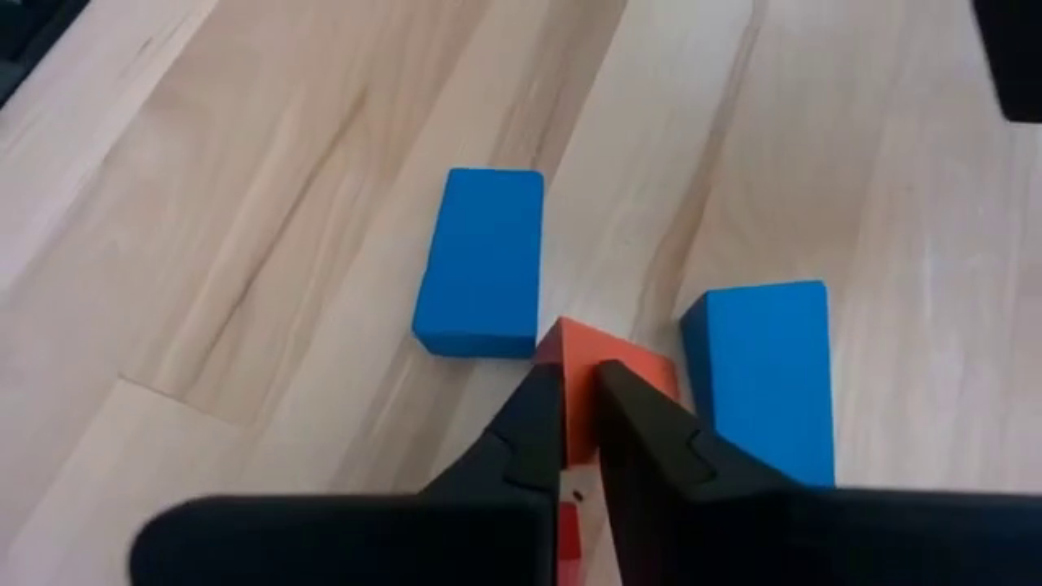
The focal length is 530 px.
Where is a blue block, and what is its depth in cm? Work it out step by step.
Location: (476, 318)
Edges: (428, 260), (537, 266)
Apparent size = √((537 − 428)² + (266 − 260)²) = 109 px
True size ≈ 2.8 cm
Distance from the camera = focal length × true size ÷ apparent size = 530 × 2.8 ÷ 109 = 13.6 cm
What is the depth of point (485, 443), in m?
0.07
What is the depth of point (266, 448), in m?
0.14
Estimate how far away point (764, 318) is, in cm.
12.9
